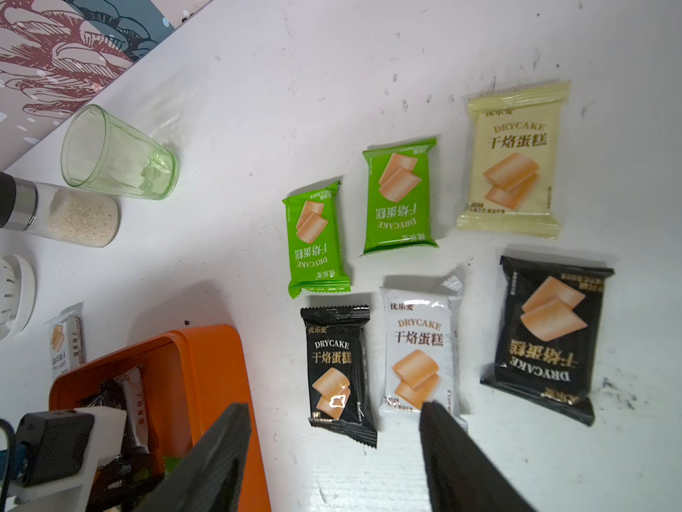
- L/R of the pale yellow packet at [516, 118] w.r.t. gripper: right
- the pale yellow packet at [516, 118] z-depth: 17.8 centimeters
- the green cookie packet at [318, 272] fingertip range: 13.1 centimeters
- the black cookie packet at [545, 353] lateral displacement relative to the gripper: right by 11.8 centimeters
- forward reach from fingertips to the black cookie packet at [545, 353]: 5.7 centimeters
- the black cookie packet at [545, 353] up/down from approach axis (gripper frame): down by 2.9 centimeters
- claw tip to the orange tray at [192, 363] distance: 15.4 centimeters
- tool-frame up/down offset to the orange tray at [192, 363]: down by 7.2 centimeters
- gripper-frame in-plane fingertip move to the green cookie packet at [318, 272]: left by 1.1 centimeters; down by 2.3 centimeters
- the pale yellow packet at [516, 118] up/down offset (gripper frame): up by 7.8 centimeters
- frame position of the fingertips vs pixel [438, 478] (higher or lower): higher
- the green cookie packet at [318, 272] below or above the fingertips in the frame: above
